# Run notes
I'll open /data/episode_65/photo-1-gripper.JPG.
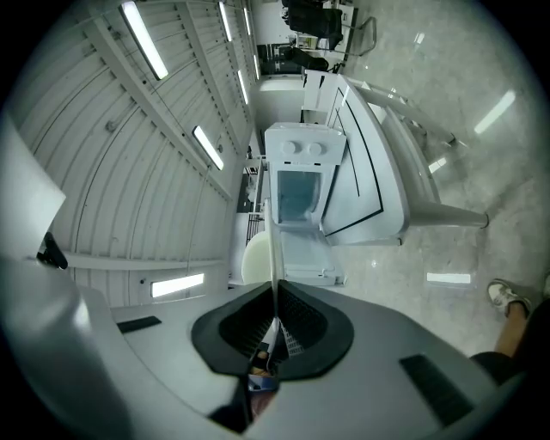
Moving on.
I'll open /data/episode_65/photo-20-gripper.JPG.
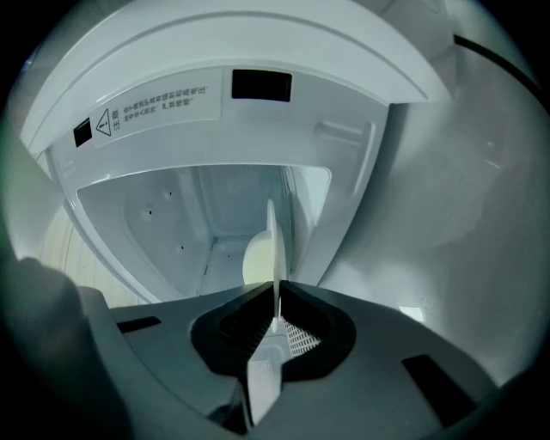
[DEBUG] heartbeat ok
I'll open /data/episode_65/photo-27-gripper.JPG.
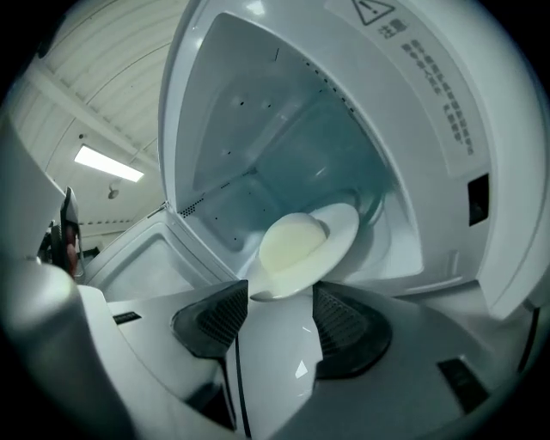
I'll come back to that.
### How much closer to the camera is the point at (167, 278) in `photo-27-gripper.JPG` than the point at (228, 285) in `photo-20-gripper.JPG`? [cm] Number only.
9.5

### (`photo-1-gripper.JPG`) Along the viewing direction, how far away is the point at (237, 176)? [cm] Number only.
424.0

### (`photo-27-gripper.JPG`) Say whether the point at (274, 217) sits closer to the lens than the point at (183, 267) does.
no

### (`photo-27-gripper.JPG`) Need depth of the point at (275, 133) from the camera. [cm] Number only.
26.9

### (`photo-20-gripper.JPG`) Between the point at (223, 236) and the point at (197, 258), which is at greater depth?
point at (223, 236)

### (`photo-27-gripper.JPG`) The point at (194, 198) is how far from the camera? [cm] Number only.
22.6

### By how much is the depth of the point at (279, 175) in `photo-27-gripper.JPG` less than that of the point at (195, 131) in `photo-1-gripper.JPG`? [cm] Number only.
136.3

